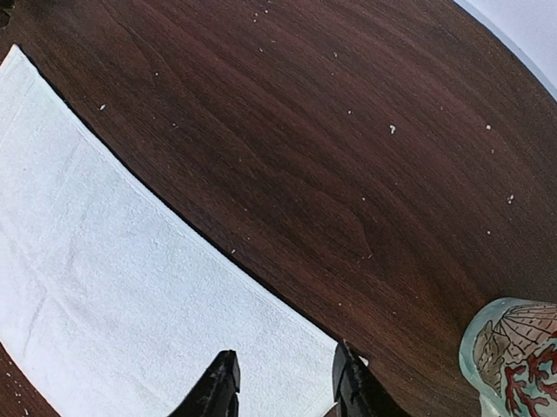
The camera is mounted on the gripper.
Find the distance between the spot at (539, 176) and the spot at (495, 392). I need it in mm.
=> 176 mm.
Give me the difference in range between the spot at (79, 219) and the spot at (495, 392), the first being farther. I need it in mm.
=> 76 mm.
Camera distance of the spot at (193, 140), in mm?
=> 196 mm.
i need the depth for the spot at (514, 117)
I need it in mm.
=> 188 mm.
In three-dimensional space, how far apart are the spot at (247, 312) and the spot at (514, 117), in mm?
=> 262 mm.
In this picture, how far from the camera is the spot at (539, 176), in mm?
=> 183 mm.
